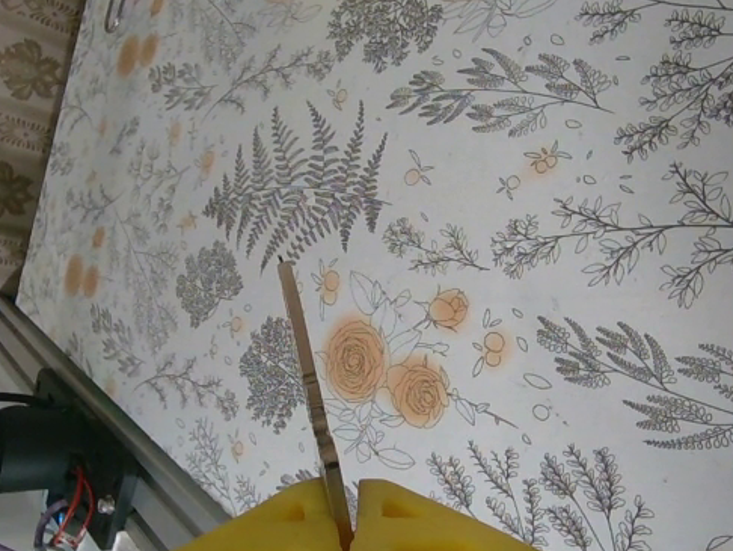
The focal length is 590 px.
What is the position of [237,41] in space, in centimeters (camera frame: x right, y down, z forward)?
(-8.7, -15.8, 39.6)

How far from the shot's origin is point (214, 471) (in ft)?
1.123

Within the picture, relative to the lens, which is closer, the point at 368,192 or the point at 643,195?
the point at 643,195

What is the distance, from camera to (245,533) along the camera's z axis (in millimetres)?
73

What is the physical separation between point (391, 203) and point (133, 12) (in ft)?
1.260

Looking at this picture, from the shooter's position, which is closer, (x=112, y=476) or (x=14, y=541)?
(x=112, y=476)

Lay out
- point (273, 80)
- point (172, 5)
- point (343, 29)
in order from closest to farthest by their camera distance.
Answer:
1. point (343, 29)
2. point (273, 80)
3. point (172, 5)

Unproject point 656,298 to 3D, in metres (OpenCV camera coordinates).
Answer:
(0.096, 0.008, 0.198)

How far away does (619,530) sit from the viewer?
0.194m

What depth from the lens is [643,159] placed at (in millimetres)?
208

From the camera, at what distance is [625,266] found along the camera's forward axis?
0.206m

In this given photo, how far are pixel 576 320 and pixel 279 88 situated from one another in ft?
0.752

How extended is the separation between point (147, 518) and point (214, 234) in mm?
198

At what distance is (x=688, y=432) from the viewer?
18.5 centimetres

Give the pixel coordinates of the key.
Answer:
[308,381]

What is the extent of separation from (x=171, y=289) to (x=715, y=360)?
330mm

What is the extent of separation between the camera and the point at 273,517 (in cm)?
7.8

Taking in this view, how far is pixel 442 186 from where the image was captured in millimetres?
263
